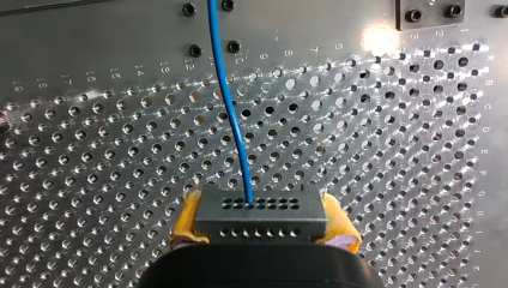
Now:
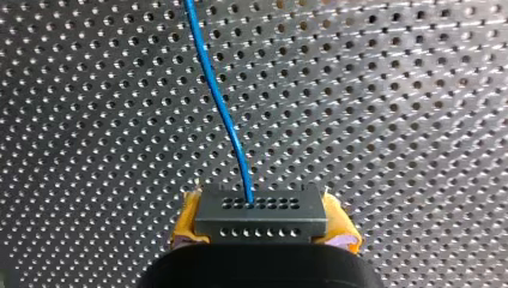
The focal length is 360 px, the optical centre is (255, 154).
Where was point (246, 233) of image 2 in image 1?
moved
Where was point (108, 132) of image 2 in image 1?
out of view
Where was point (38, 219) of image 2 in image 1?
out of view
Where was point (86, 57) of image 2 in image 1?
out of view
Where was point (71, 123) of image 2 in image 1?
out of view
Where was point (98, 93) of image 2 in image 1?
out of view
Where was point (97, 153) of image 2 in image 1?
out of view
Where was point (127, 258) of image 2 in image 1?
out of view
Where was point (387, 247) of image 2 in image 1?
out of view
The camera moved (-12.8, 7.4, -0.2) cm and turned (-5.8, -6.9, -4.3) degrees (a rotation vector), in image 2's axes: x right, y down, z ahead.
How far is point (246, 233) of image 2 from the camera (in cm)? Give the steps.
Same point in image 1: it moved, so can't triangulate
Depth ~ 11.2 cm
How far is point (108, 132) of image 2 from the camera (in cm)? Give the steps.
Same point in image 1: out of view, so can't triangulate
Depth ~ 38.8 cm
